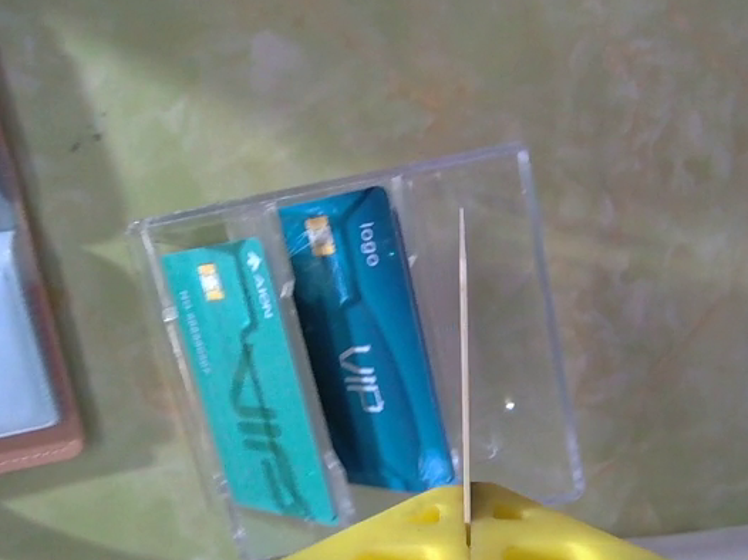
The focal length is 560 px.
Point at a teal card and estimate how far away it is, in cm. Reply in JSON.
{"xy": [255, 400], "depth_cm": 16.6}
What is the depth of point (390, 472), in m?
0.168
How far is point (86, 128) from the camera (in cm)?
17.4
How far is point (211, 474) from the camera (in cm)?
19.7
